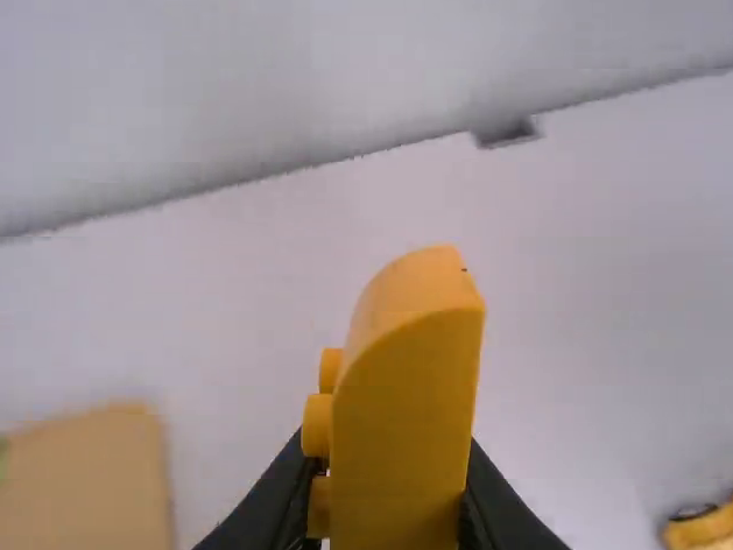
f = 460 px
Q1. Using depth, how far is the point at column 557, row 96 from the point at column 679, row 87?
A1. 13.4 centimetres

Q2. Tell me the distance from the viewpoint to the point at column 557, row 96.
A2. 48.2 centimetres

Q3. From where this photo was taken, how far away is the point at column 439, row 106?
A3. 44.9 centimetres

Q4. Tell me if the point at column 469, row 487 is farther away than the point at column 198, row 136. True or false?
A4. False

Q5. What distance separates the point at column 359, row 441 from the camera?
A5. 6.5 centimetres

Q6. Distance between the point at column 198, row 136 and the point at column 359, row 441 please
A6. 39.0 centimetres

